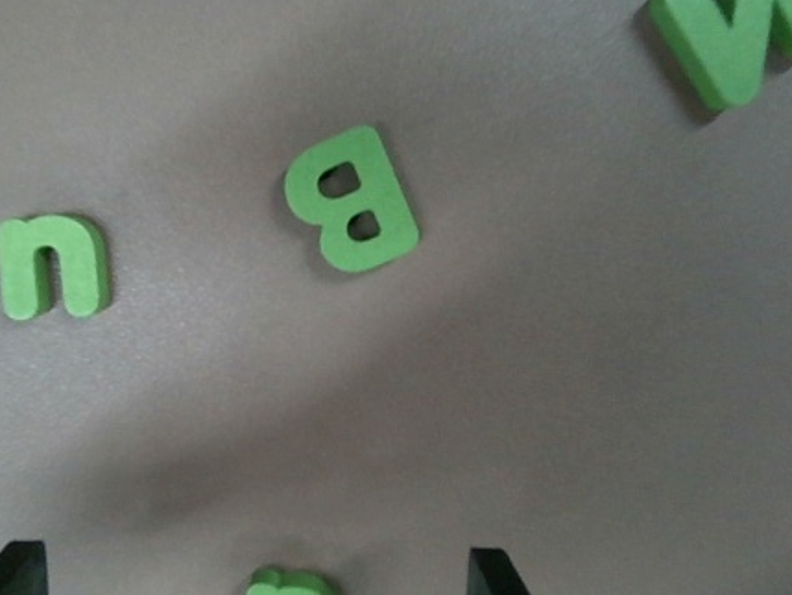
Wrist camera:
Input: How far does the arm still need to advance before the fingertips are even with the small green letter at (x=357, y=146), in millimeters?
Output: 7 mm
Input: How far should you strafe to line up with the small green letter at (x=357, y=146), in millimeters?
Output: 23 mm right
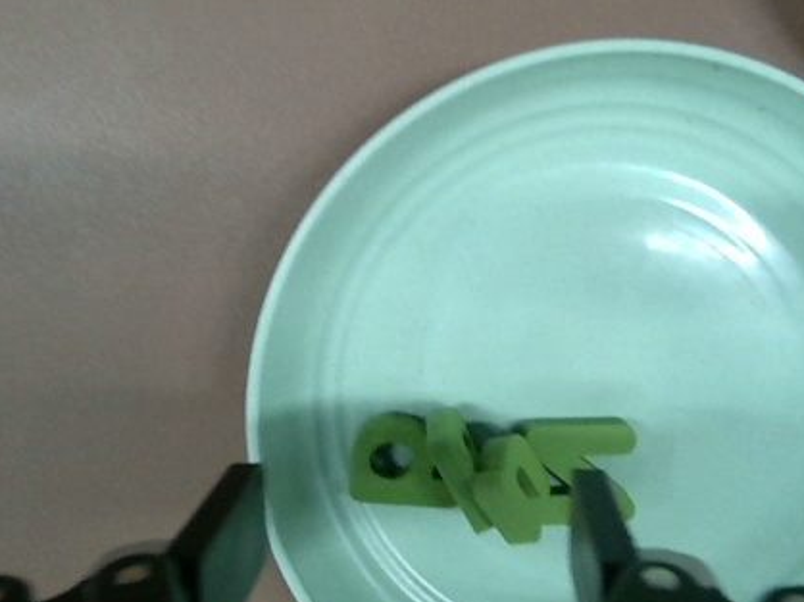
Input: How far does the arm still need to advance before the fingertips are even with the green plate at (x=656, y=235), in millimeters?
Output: 54 mm
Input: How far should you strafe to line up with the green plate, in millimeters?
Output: 65 mm right
